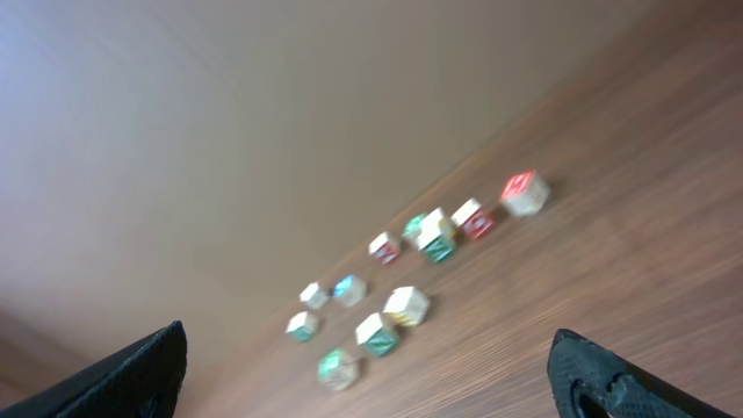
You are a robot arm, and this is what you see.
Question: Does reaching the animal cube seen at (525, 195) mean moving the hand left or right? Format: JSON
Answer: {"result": "right"}

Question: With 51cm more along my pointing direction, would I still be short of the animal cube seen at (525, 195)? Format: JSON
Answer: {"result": false}

